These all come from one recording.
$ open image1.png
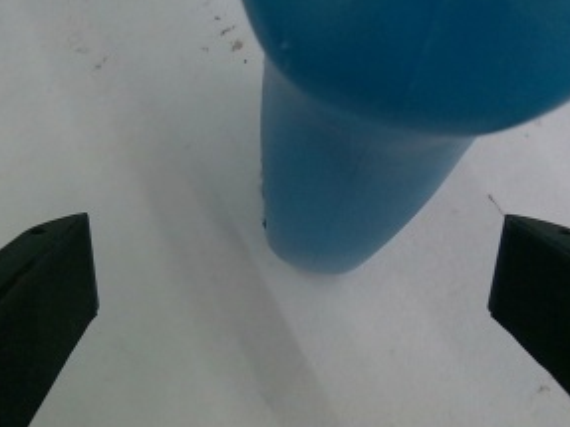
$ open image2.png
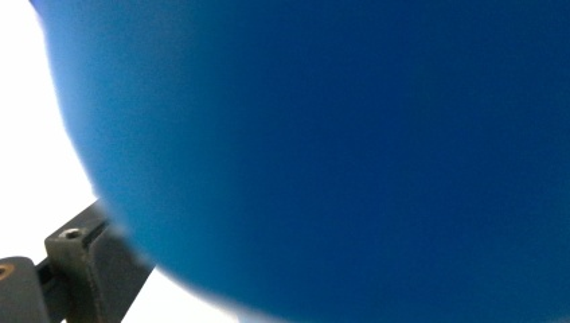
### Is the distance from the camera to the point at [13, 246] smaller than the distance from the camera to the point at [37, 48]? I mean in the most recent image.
Yes.

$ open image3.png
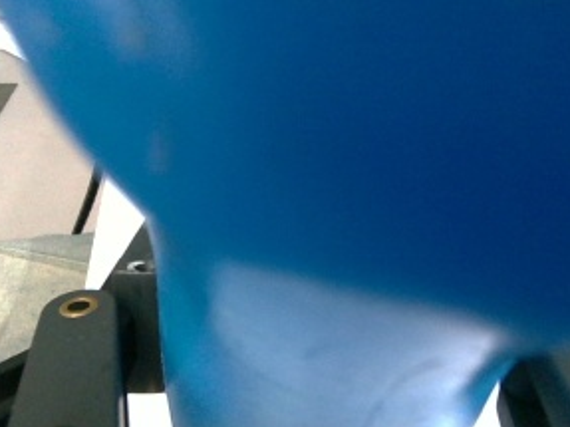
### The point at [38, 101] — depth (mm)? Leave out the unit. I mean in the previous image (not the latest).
230

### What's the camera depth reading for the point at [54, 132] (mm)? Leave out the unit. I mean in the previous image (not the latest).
211

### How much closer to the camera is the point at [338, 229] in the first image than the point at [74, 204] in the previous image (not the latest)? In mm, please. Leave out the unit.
70

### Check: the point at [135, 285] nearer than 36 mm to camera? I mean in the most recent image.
No.

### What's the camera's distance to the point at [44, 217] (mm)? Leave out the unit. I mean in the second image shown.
173

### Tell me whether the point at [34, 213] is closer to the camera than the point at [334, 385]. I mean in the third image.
No.

